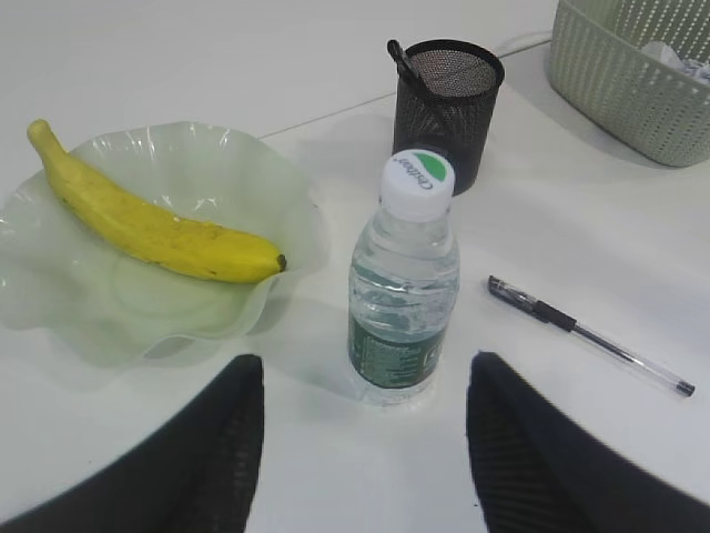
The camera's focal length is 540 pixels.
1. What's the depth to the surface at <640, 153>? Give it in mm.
526 millimeters.
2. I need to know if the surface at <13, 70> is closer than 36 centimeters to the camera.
Nope.
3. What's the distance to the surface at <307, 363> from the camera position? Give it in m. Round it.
0.37 meters.
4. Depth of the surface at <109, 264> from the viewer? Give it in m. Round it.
0.42 meters.
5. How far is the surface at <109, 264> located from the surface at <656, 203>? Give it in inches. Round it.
18 inches.
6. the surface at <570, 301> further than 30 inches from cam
Nope.
